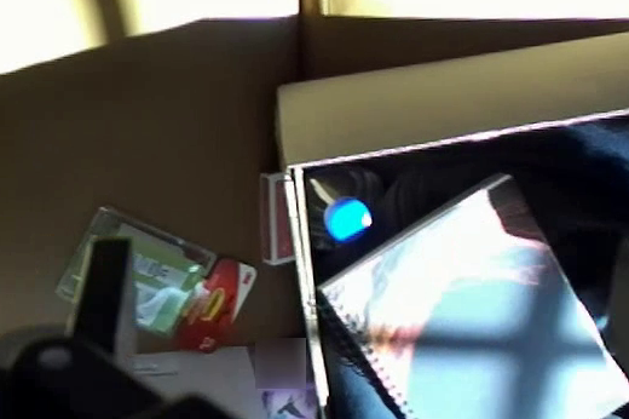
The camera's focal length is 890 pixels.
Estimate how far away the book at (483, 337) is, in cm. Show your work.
Actual size ≈ 15.2 cm
Endpoints: (389, 397), (568, 285)
Size in pixels = sqrt((568 - 389)^2 + (397 - 285)^2) = 211 px
Distance = focal length * actual size / size in pixels = 890 * 15.2 / 211 = 64.1 cm
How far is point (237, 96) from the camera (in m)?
0.837
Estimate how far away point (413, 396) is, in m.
0.641
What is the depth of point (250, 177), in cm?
85.2
